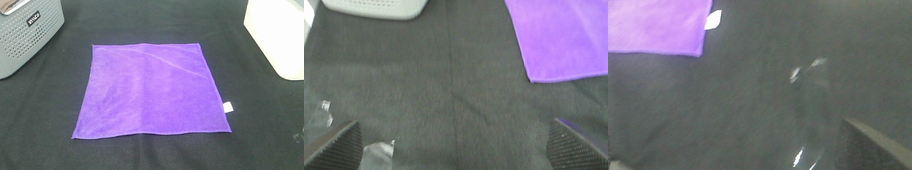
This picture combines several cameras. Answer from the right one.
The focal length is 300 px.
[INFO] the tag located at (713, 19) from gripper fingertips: 33.8 centimetres
